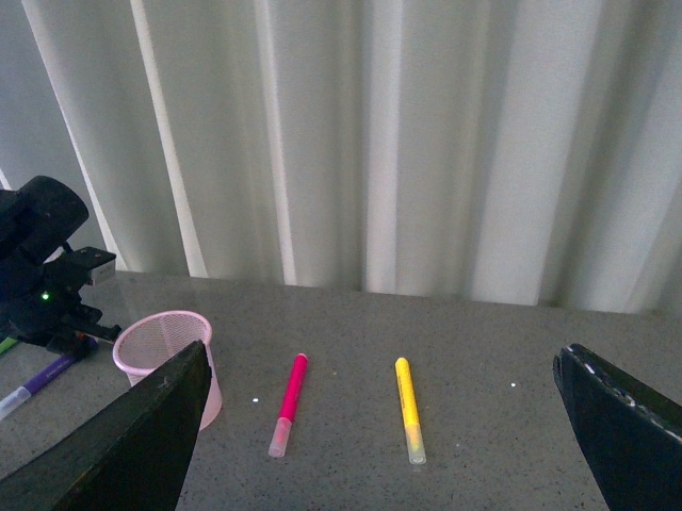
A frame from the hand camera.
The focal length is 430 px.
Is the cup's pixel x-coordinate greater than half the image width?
no

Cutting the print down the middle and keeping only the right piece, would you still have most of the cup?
no

